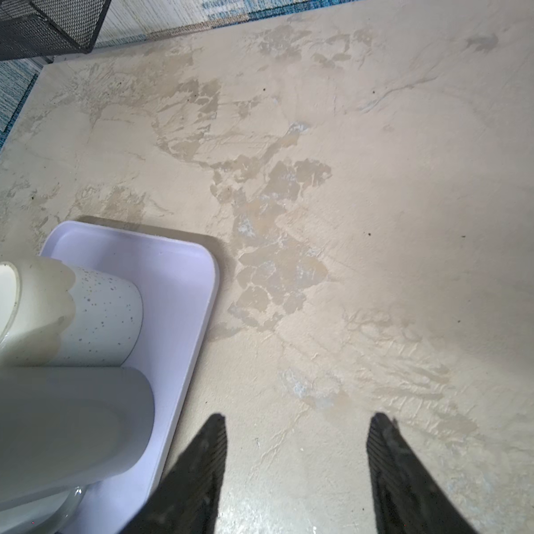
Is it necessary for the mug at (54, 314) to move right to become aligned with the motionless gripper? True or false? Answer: true
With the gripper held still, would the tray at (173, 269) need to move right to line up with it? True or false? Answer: true
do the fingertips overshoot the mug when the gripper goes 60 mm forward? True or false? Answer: false
